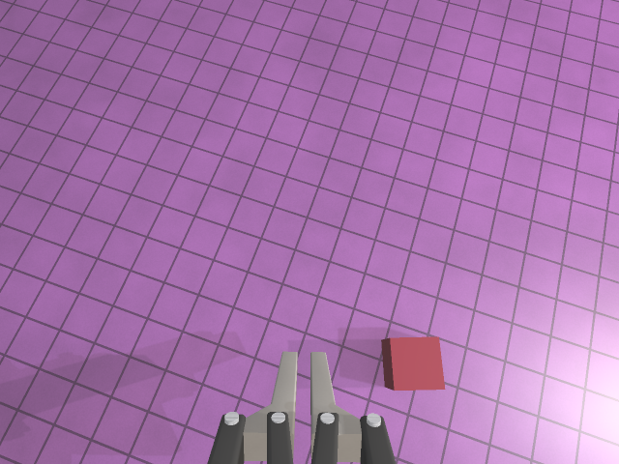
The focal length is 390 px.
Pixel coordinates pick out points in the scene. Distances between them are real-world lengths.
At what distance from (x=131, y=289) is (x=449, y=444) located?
7.44 inches

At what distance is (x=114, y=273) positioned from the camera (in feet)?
0.74

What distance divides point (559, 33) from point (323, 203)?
0.701ft

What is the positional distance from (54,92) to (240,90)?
12.4 cm

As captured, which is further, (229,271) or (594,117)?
(594,117)

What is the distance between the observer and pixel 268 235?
23.3 centimetres

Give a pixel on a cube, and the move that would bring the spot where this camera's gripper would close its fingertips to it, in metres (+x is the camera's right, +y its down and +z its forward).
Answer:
(412, 363), offset (0.052, 0.006, 0.016)

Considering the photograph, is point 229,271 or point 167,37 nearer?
point 229,271

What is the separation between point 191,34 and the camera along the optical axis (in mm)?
277

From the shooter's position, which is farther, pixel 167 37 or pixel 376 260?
pixel 167 37

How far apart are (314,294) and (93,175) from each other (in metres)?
0.16

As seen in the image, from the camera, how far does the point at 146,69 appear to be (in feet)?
0.88

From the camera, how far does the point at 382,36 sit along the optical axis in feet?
0.91

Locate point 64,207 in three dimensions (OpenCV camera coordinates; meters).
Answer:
(-0.148, -0.015, 0.237)

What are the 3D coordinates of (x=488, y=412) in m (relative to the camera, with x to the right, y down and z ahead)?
(0.093, 0.094, 0.204)

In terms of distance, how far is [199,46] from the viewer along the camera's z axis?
0.27 metres

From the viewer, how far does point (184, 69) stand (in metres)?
0.27

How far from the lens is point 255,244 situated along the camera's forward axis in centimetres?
23.1
